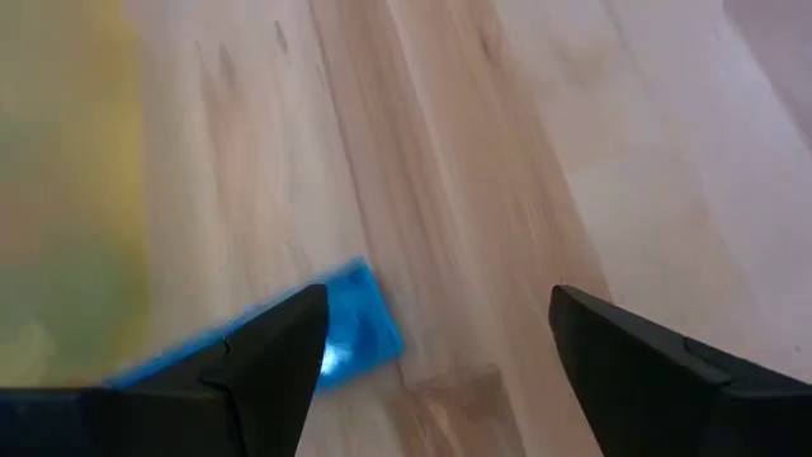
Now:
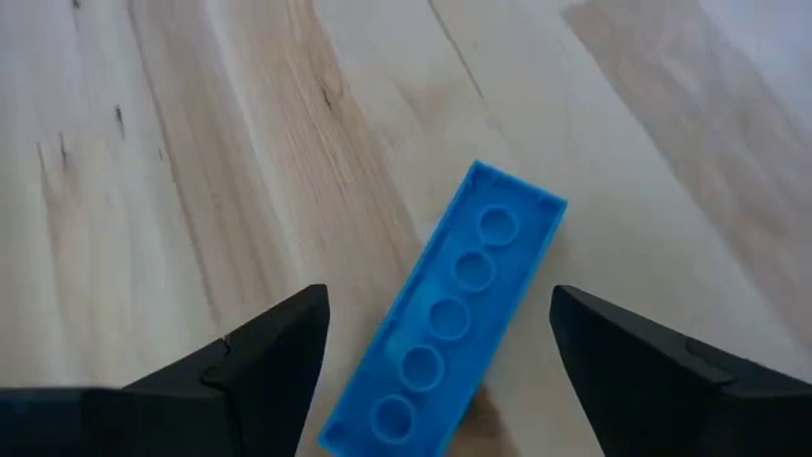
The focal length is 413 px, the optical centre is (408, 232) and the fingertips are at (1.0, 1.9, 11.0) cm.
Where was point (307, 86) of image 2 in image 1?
[468, 36]
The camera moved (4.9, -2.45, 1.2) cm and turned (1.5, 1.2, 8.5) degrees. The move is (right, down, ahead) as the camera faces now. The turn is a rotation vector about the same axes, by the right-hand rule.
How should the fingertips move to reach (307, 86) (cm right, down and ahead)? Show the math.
Match in image 1: (468, 36)
Lens distortion: small
With the camera's turn undone = (468, 36) rotated by (-1.5, -1.2, -8.5) degrees = (430, 43)
Shift in x = 430 - 307 = 123 px
Pixels from centre = 430 - 408 = 22 px
Depth = (focal length · move right - pixels from centre · move ahead) / shift = (413 · 4.9 - 22 · 1.2) / 123 = (2023.7 - 26.4) / 123 = 1997.3 / 123 = 16.2 cm
Right of the camera = (x - centre x) · depth / focal length = (307 - 408) · 16.2 / 413 = -4.0 cm
Down from the camera = (y - centre y) · depth / focal length = (86 - 232) · 16.2 / 413 = -5.7 cm
From the fingertips = (right, down, depth) - fingertips = (-4.0, -5.7, 16.2) - (1.0, 1.9, 11.0) = (-5.0, -7.6, 5.2) cm
If I closed now, would that point be between the fingertips? no
